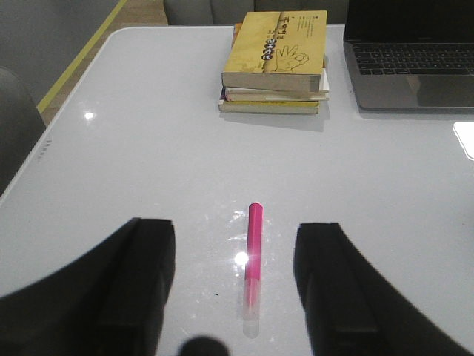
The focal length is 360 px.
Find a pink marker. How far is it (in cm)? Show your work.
Location: (255, 209)
Endpoints: (251, 320), (255, 203)
Apparent size = √((255 - 251)² + (320 - 203)²) = 117 px
Physical size ≈ 12.5 cm
Depth = focal length · physical size / apparent size = 360 · 12.5 / 117 = 38.5 cm
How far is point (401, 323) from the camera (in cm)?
7.1
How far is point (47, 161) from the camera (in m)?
0.511
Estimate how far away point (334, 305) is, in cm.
7.8
